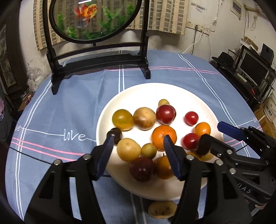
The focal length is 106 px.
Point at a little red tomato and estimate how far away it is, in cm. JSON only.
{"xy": [190, 117], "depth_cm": 20.5}
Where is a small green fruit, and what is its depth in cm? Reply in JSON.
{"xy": [148, 150], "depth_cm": 15.6}
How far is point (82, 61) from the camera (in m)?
0.318
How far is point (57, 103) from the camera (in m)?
0.251
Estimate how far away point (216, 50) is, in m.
0.897
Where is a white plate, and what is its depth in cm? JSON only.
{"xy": [138, 92], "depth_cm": 25.3}
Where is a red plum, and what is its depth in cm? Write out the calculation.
Pixel: (165, 113)
Edge pixels: (157, 108), (174, 119)
Size in pixels = √((174 - 157)² + (119 - 108)²) = 20 px
Actual size ≈ 4.0 cm
Depth = focal length × actual size / size in pixels = 106 × 4.0 / 20 = 21.2 cm
